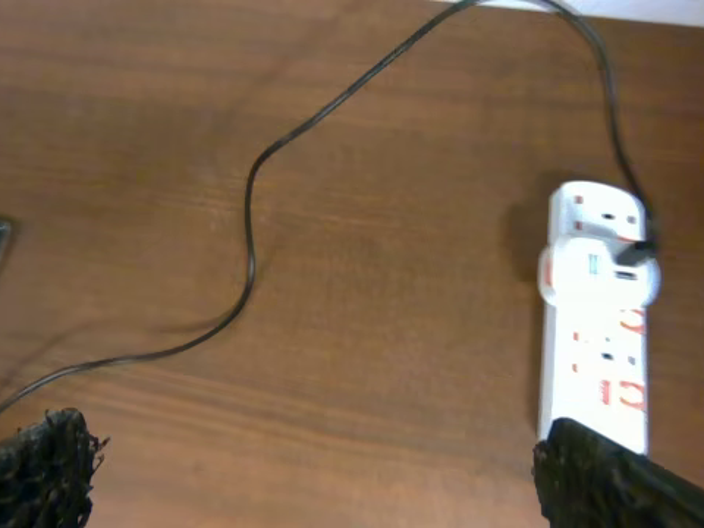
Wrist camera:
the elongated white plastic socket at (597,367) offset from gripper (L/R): Right by 19.4 centimeters.
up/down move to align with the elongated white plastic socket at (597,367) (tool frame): Down by 13.4 centimeters.
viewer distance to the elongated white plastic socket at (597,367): 33.3 centimeters.
